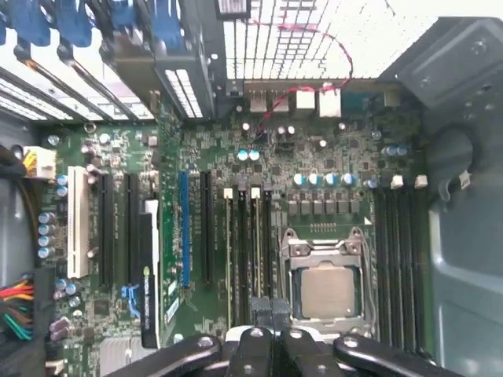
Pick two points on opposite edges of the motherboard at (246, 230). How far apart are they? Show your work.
True size ≈ 27.5 cm
Endpoints: (39, 250), (377, 218)
Size in the image = √((377 - 39)² + (250 - 218)²) = 340 px
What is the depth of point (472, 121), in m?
0.213
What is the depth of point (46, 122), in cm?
24.9
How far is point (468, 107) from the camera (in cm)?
21.0
